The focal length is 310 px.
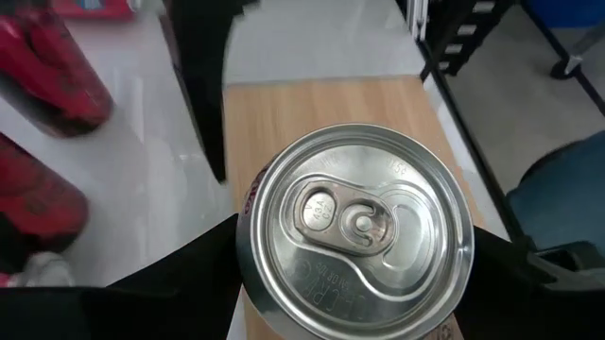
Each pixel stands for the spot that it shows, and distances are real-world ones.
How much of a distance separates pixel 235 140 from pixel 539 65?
201.6 cm

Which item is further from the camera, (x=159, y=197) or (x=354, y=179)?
(x=159, y=197)

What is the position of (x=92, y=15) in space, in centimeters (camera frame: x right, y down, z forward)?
(-23.4, -17.3, 33.2)

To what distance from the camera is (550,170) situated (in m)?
0.493

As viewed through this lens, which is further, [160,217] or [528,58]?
[528,58]

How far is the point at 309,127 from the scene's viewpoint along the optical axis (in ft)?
0.864

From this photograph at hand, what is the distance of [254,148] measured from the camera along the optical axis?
0.813 ft

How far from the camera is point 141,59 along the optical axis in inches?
12.85

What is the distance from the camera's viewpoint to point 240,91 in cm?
27.0

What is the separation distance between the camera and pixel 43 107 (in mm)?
230

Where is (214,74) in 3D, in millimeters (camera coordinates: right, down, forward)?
(-33, -35, 109)

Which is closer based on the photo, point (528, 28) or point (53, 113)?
point (53, 113)

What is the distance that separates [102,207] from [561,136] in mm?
1837

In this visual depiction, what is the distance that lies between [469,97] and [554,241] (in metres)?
1.204

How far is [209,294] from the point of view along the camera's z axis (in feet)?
0.241

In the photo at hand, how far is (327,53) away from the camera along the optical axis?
36.9 cm

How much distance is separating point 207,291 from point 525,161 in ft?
5.280

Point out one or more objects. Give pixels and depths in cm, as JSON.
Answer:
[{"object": "silver can", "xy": [354, 227], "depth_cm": 8.1}]
